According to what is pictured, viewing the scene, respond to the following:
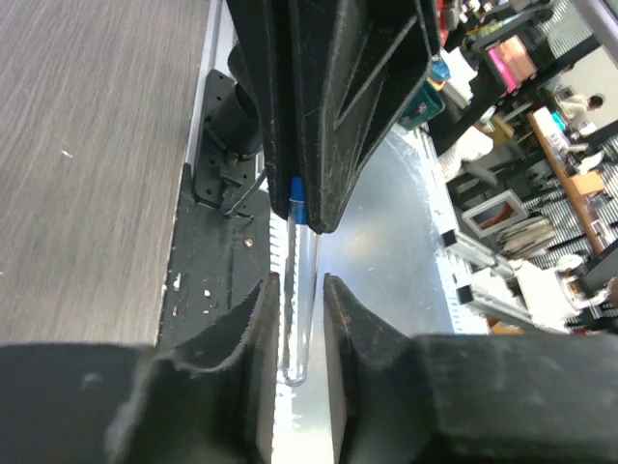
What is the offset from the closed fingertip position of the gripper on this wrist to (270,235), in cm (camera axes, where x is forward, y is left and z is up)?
(27.4, 4.0, 1.7)

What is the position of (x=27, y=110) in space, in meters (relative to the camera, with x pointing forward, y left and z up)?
(0.302, 0.227, 0.099)

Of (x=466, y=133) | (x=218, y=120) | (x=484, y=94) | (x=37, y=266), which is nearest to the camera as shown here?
(x=37, y=266)

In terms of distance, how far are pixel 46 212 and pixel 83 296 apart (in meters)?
0.070

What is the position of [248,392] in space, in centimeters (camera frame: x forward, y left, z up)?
(6.1, 1.0, -2.6)

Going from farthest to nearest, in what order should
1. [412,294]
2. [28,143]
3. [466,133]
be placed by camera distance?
[466,133] > [412,294] > [28,143]

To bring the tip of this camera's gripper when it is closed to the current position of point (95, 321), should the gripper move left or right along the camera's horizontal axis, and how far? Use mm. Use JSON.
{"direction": "left", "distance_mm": 150}

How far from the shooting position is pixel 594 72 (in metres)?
3.413

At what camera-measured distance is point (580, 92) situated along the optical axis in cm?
345.2

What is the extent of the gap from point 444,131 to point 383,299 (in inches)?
51.80

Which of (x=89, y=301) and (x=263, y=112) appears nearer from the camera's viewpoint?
(x=263, y=112)

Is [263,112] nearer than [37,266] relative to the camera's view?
Yes

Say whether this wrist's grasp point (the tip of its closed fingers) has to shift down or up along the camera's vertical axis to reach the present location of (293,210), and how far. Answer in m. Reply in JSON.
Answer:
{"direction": "up", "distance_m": 0.027}

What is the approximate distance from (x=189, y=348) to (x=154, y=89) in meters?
0.401

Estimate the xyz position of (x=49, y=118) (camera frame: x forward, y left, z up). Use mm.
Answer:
(311, 216, 96)

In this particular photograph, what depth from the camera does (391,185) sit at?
68.5 cm

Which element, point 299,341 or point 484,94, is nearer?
point 299,341

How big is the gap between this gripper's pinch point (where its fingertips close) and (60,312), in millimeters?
202

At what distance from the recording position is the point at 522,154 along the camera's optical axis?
11.109 feet

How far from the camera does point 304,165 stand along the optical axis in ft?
0.414

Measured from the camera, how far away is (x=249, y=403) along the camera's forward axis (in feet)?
0.202

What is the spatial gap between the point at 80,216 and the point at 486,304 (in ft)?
2.088

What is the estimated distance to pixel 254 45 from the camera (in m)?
0.121

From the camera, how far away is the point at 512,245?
3.189 m

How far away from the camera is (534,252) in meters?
3.107

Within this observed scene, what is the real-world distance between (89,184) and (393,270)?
407 mm

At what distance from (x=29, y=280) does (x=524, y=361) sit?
0.303 meters
